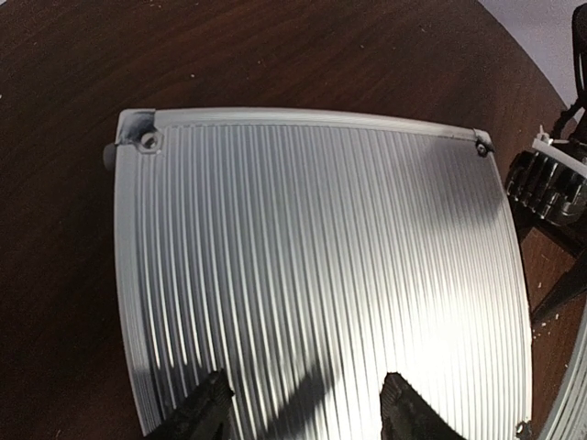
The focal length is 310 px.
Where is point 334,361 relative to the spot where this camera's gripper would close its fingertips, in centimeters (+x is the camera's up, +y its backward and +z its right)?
(0.4, -1.3, 1.1)

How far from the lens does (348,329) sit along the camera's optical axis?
0.363 feet

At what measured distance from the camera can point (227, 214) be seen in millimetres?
107

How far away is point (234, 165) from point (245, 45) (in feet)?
0.47

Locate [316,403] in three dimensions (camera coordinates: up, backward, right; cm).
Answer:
(-6.4, -10.0, 0.6)

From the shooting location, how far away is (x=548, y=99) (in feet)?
1.16

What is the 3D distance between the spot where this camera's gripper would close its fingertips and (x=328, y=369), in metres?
0.01

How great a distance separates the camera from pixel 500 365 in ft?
0.43

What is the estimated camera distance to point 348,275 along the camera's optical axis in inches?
4.54

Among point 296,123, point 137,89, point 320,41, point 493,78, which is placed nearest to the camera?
point 296,123

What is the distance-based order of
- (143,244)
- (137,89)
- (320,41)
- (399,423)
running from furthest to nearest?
(320,41) > (137,89) > (143,244) > (399,423)

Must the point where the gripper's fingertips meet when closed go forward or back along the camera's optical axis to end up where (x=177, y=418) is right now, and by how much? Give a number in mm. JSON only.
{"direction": "back", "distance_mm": 30}

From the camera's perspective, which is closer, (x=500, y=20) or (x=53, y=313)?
(x=53, y=313)

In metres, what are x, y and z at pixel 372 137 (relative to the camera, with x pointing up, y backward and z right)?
(0.043, -0.135, 0.033)

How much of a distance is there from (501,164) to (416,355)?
0.777 ft

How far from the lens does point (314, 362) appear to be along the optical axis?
4.08 inches

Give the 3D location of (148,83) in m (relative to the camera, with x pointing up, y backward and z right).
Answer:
(0.096, -0.172, -0.101)

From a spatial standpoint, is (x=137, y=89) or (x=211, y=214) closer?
(x=211, y=214)

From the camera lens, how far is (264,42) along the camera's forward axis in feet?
0.68

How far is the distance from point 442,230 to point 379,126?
0.06 meters

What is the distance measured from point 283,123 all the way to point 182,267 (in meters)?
0.07

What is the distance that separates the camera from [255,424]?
0.09 m

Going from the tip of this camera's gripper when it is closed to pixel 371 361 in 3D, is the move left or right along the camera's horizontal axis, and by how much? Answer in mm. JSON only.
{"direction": "right", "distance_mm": 26}

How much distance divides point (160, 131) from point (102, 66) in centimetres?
12.9

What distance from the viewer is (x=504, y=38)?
351 mm

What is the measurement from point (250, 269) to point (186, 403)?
0.05 meters

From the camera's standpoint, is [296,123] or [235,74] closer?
[296,123]
